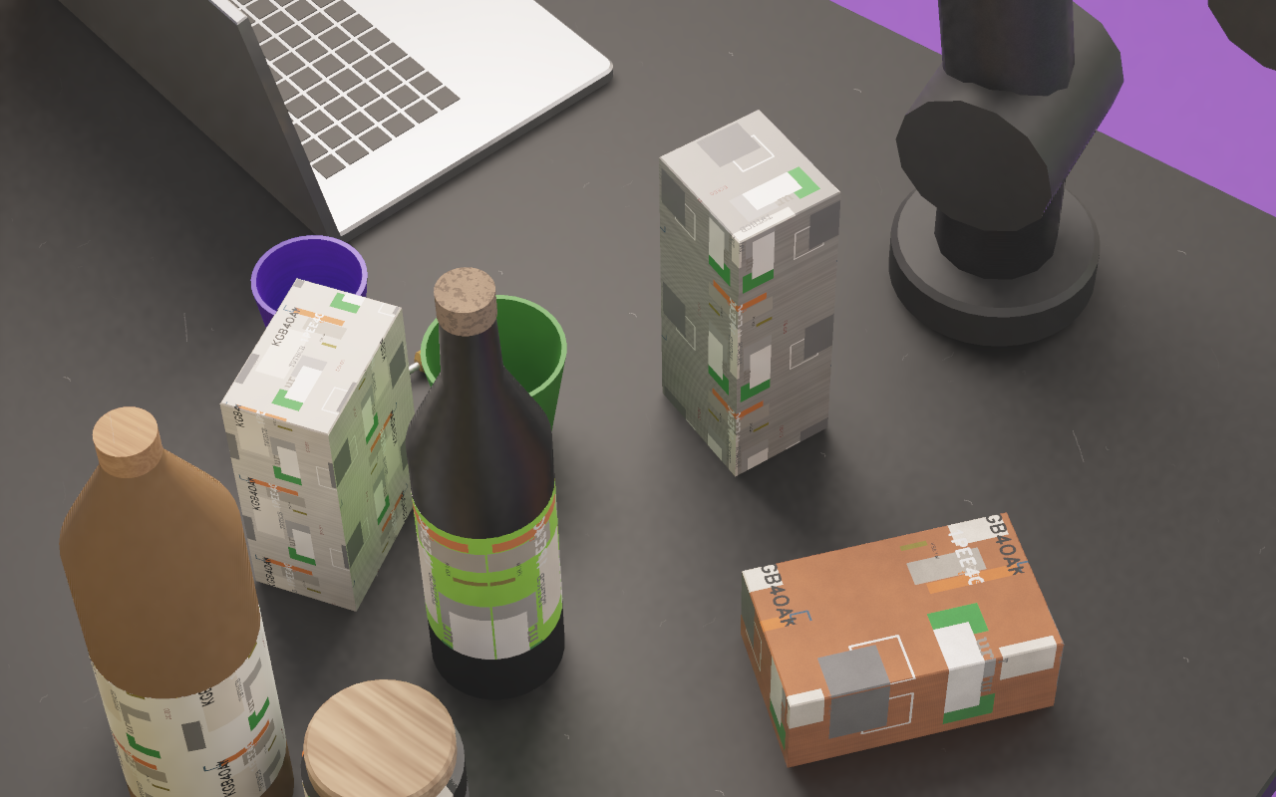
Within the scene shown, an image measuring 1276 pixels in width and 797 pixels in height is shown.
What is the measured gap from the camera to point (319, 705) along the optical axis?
157.2 centimetres

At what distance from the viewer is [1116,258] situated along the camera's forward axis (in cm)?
177.9

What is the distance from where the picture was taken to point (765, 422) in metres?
1.650

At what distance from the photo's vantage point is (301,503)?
1.548 meters

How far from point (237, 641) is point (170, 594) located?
0.068 metres

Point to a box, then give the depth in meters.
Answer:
(748, 290), 1.548 meters

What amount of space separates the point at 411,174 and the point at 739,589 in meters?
0.384

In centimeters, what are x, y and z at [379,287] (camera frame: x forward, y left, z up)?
(177.3, 16.3, 7.0)

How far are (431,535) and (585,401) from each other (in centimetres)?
25.9

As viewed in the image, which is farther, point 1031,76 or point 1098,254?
point 1098,254

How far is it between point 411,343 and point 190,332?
0.138m

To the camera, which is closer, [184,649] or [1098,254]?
[184,649]

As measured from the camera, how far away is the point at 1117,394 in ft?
5.602

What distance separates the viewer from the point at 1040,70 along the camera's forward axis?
1.597 m

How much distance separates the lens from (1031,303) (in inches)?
67.29

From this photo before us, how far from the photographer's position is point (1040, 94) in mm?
1609

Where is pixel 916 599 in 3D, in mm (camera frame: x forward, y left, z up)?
(1537, -152, -110)

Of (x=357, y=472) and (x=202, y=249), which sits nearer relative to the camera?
(x=357, y=472)
